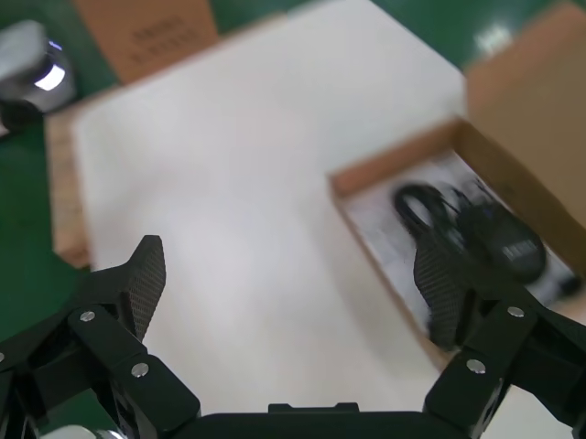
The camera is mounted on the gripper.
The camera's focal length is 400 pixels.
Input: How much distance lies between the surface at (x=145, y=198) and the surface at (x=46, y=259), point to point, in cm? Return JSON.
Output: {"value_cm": 130.9}
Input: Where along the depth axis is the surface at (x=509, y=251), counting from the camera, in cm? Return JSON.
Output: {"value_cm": 41.1}
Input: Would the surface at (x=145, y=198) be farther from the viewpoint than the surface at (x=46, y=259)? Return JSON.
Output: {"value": false}
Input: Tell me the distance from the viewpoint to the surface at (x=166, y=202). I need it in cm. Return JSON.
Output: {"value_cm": 58.1}
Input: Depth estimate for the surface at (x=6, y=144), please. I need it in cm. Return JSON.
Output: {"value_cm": 209.3}
